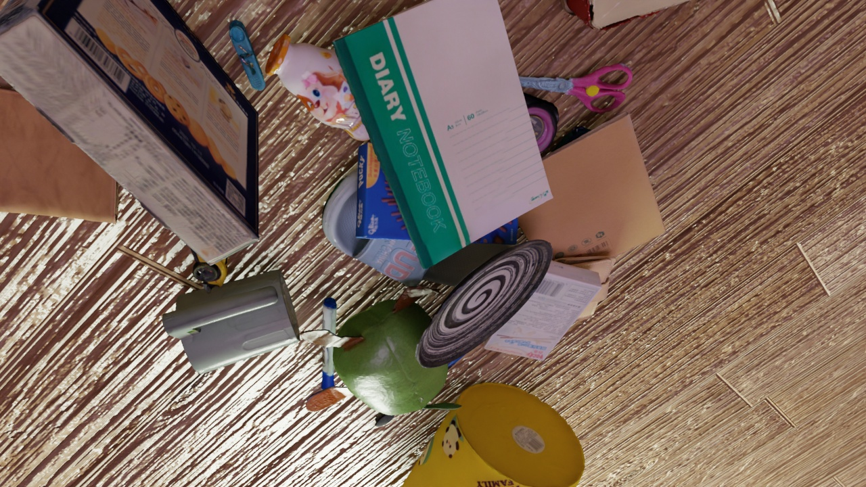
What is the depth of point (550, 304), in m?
0.735
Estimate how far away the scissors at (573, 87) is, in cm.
60.0
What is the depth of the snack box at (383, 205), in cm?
57.7
